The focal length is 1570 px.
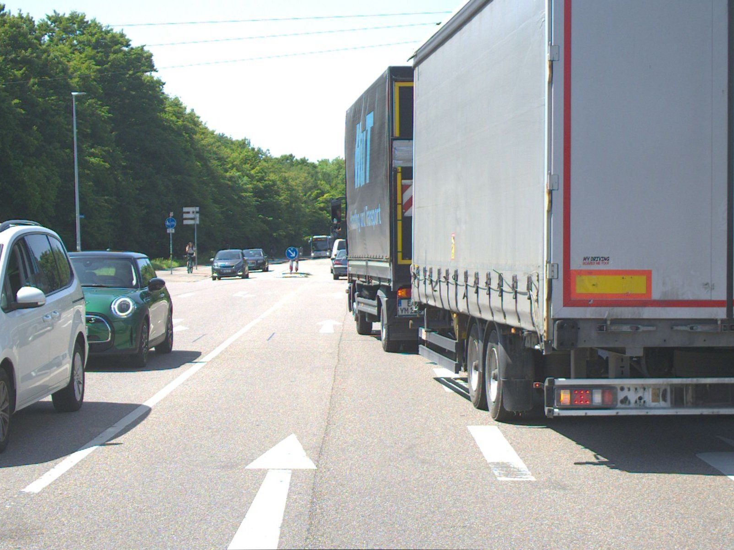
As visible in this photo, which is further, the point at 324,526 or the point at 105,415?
the point at 105,415

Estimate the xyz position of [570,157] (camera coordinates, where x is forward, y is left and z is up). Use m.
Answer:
(10.25, -1.32, 0.76)

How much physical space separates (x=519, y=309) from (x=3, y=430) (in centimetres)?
395

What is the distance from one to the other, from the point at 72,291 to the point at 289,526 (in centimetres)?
574

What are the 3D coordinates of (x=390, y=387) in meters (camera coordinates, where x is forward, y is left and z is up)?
(16.89, -0.25, -1.20)

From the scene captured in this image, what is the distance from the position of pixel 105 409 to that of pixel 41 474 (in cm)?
401

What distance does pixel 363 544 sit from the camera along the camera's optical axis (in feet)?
26.8

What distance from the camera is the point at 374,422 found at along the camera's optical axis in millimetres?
13574

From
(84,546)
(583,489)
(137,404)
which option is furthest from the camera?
(137,404)

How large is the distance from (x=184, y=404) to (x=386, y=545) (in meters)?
7.18

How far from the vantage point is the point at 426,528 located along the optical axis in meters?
8.56

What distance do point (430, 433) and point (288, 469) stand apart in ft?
7.57

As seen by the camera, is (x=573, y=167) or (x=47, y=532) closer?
(x=47, y=532)

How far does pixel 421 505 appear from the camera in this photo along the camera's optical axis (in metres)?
9.31

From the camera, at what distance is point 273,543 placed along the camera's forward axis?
8.23 metres

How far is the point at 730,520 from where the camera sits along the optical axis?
8996mm

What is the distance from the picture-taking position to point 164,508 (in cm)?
911

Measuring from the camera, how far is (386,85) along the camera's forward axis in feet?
64.1

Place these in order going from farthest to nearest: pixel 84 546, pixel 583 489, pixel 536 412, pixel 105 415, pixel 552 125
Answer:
pixel 105 415 → pixel 536 412 → pixel 552 125 → pixel 583 489 → pixel 84 546

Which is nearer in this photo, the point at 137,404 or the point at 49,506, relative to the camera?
the point at 49,506

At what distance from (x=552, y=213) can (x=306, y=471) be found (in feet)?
7.93

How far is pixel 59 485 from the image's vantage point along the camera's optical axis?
9.99 metres

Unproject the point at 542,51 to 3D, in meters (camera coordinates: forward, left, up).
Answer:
(11.25, -1.26, 1.59)
